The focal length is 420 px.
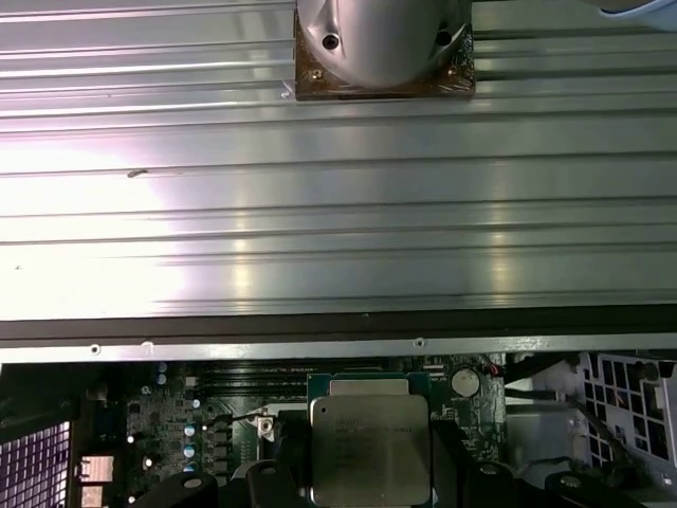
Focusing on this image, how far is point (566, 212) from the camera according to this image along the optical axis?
36.1cm

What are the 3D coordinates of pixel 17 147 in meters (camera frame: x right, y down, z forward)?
(-0.297, -0.105, 0.385)

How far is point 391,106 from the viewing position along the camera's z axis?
0.375 meters

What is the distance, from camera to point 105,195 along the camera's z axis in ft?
1.234

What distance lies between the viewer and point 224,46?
390 millimetres

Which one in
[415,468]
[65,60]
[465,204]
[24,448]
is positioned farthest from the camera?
[65,60]

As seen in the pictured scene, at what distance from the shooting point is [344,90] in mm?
371

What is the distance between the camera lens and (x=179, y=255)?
0.369 m

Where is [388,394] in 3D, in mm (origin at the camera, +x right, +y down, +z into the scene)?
(19, 49, 152)

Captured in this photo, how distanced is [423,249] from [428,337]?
197 mm

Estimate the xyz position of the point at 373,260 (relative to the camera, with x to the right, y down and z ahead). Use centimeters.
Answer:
(3.2, 0.1, 36.3)

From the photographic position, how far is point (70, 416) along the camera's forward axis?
281 mm

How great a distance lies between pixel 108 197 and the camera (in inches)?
14.79

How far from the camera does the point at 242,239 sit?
36.9 centimetres

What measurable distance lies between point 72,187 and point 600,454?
1.584 ft

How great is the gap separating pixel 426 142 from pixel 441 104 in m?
0.038

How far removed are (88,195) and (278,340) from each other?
0.981ft

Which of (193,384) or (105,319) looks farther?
(193,384)

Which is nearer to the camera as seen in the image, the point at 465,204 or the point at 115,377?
the point at 115,377

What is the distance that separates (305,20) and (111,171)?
21.8 cm

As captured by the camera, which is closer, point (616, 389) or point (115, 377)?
point (616, 389)

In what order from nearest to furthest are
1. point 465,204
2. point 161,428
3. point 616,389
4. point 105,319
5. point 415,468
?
1. point 415,468
2. point 105,319
3. point 616,389
4. point 161,428
5. point 465,204

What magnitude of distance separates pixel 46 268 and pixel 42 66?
196 mm
